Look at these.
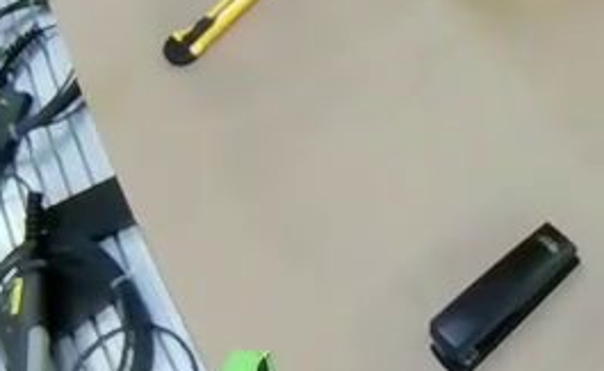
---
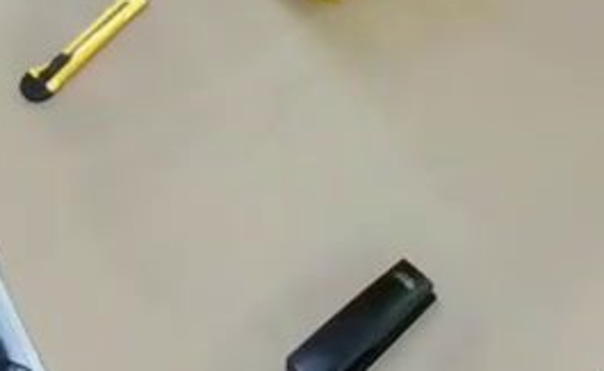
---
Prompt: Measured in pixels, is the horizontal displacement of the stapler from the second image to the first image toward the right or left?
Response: right

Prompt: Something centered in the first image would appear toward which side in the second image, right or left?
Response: left

